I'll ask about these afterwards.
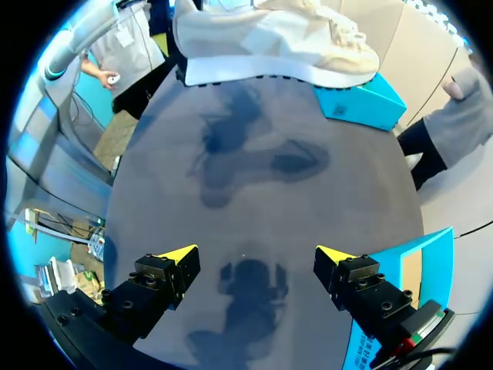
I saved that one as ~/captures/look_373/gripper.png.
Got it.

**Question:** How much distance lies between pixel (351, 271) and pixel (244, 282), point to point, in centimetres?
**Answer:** 26.4 cm

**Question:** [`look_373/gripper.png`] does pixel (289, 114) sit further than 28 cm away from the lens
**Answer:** yes

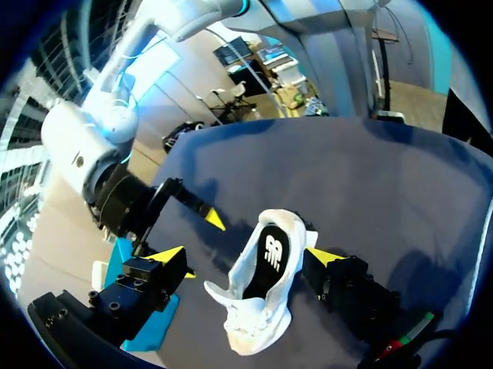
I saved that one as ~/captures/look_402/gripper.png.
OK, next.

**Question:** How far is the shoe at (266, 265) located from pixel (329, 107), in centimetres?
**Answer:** 77.8 cm

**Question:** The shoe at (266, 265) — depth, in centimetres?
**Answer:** 24.8 cm

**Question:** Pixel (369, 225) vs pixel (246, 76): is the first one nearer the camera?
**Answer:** yes

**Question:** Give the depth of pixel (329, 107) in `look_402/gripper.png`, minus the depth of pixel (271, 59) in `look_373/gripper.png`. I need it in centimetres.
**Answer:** 52.8 cm

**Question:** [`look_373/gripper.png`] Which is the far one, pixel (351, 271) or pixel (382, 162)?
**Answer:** pixel (382, 162)

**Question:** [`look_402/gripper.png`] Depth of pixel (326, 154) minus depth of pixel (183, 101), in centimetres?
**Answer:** -151.7 cm

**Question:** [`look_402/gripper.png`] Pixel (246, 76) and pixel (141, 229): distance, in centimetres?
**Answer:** 258.7 cm

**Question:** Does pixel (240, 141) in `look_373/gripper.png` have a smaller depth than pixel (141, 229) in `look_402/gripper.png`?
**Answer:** no

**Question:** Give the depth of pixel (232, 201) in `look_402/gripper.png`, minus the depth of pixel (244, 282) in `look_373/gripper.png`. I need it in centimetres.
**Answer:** 16.0 cm

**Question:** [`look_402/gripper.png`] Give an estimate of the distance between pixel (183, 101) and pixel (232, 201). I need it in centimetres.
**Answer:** 203.3 cm

